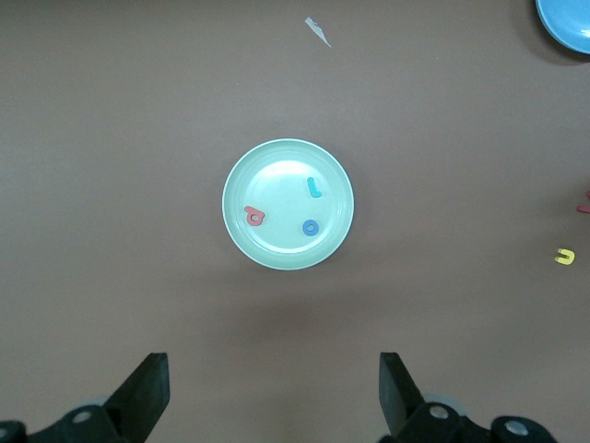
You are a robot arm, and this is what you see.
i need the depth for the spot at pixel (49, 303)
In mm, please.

That's 576 mm.

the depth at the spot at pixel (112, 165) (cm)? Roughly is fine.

Depth: 55 cm.

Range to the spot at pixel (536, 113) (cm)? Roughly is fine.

Its depth is about 54 cm.

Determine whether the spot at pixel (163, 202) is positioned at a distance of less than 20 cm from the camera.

No.

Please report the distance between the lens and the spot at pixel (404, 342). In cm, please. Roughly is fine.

The depth is 59 cm.

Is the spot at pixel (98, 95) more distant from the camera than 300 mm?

Yes.

